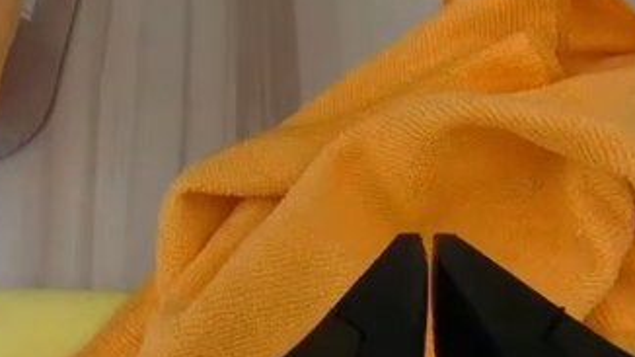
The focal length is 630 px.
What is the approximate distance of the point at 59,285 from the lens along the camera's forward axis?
253 mm

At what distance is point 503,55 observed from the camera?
0.212 metres

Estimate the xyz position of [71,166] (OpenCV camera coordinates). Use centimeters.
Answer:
(-10.0, -0.5, 26.9)

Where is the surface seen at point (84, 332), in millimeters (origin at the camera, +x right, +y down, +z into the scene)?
(-79, 53, 226)

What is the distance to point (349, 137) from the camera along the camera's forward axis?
0.209 m

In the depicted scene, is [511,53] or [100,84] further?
[100,84]

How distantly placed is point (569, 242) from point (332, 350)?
0.427 ft

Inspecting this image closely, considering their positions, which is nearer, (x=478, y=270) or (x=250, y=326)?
(x=478, y=270)

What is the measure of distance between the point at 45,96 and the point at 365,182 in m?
0.158

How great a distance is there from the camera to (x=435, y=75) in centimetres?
22.4

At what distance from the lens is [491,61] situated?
213mm

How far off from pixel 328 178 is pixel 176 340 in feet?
0.218

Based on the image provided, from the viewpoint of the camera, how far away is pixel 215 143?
0.850 ft

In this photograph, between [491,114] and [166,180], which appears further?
[166,180]

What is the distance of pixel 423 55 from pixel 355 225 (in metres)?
0.071

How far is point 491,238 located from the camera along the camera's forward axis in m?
0.192

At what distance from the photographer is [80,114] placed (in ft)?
0.908

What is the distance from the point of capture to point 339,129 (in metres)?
0.225

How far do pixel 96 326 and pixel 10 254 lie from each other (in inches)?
2.36

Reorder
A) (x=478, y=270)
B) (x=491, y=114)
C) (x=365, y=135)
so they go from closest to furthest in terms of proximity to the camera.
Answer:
1. (x=478, y=270)
2. (x=491, y=114)
3. (x=365, y=135)

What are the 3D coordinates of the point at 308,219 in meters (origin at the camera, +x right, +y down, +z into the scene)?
(-0.002, 0.013, 0.200)

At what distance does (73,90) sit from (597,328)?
22.8cm

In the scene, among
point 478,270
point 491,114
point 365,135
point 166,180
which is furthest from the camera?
point 166,180
